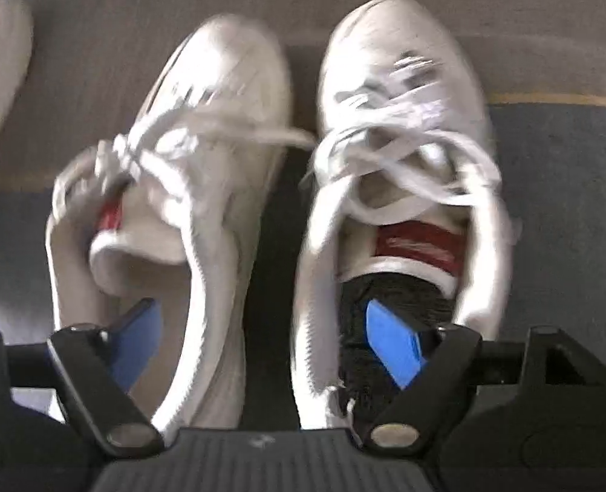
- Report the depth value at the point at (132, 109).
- Around 31.9 centimetres.
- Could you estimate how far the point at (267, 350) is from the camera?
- Around 25.9 centimetres.
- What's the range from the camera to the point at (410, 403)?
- Around 7.1 centimetres.
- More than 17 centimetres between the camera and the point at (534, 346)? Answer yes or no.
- No.
